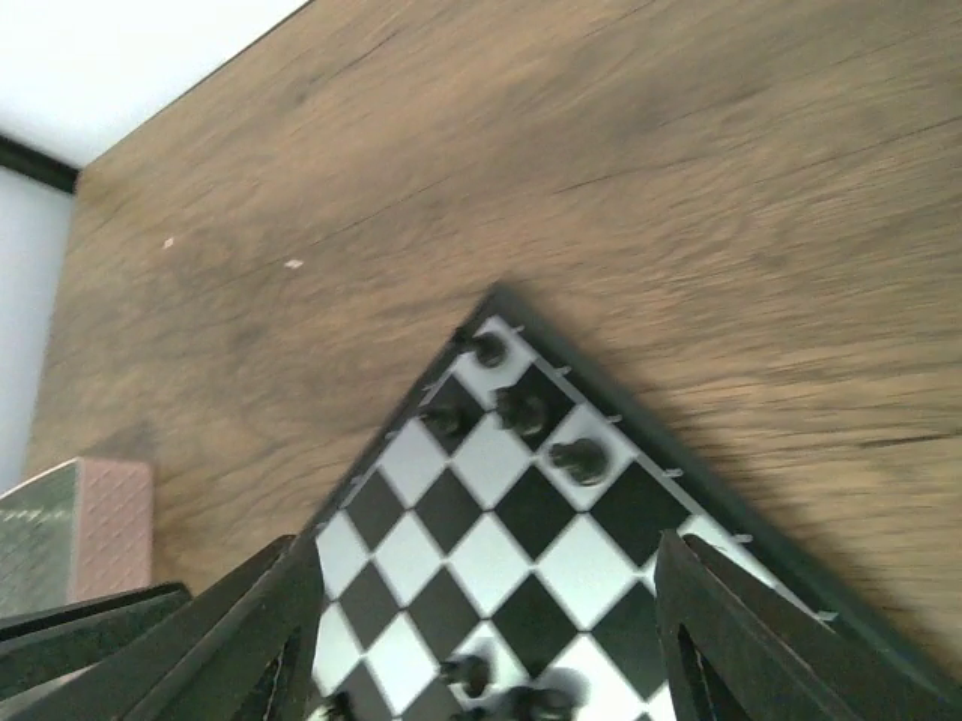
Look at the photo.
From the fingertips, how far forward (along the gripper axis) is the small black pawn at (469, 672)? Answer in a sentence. To be level with the small black pawn at (469, 672), the gripper must still advance 92 mm.
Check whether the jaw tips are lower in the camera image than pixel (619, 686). No.
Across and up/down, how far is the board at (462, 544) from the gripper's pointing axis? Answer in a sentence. The alignment correction needed for the board at (462, 544) in the gripper's own frame is 10 mm to the left and 114 mm down.
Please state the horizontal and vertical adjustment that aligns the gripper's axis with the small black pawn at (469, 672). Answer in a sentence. Aligning the claw with the small black pawn at (469, 672) in the tool frame takes 6 mm to the left and 148 mm down.
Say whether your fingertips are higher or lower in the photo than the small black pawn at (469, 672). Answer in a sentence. The fingertips are higher in the photo.
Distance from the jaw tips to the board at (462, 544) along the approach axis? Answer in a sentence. Ignoring sideways offset, the board is ahead of the fingertips along the gripper's pointing direction by 131 mm.
